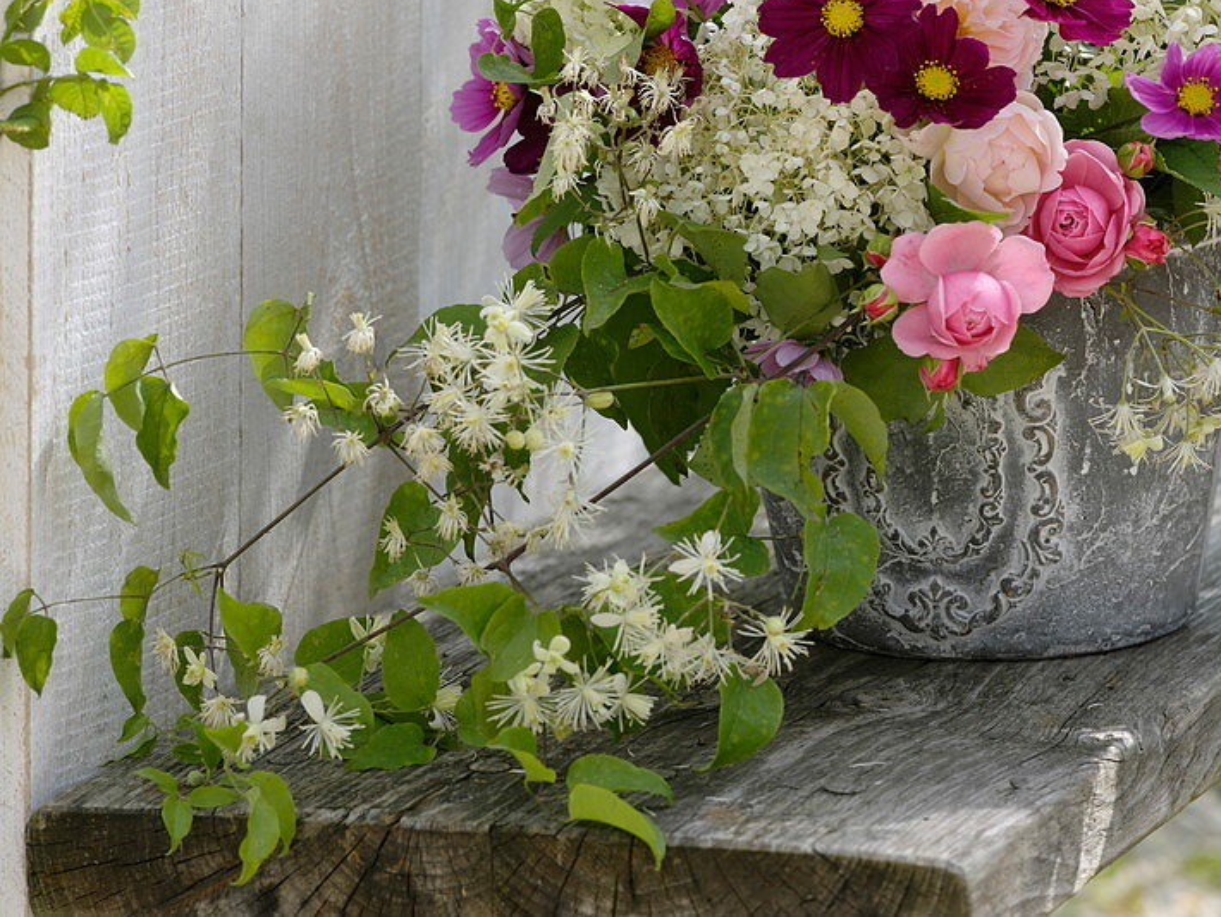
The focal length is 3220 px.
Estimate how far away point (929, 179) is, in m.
1.192
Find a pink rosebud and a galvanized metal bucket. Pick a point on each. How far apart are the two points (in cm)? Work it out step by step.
Pink rosebud: pixel (965, 291), depth ≈ 113.8 cm
Galvanized metal bucket: pixel (1034, 503), depth ≈ 127.3 cm
Offset across the image ≈ 9.2 cm
Depth offset = 127.3 - 113.8 = 13.5 cm
Straight-line distance = √(offset across the image² + depth offset²) = √(9.2² + 13.5²) = 16.3 cm
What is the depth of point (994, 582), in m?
1.289
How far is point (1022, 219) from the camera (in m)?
1.173
